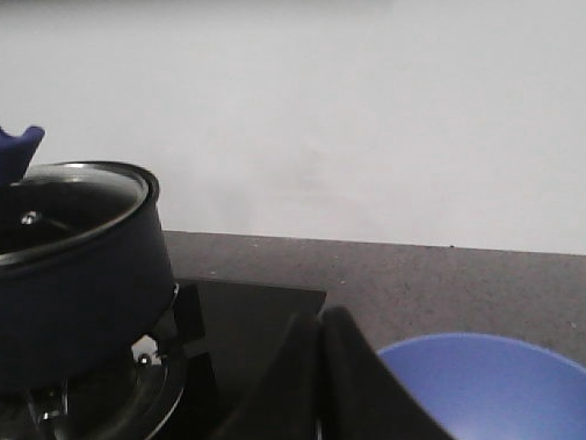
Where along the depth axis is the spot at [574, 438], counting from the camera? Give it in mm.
286 mm
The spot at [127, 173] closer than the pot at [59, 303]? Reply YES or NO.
NO
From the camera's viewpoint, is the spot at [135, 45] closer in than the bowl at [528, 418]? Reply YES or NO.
NO
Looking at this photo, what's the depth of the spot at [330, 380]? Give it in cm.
8.8 cm
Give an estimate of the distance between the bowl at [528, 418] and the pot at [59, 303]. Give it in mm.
258 mm
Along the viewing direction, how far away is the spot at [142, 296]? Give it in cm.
35.3 cm
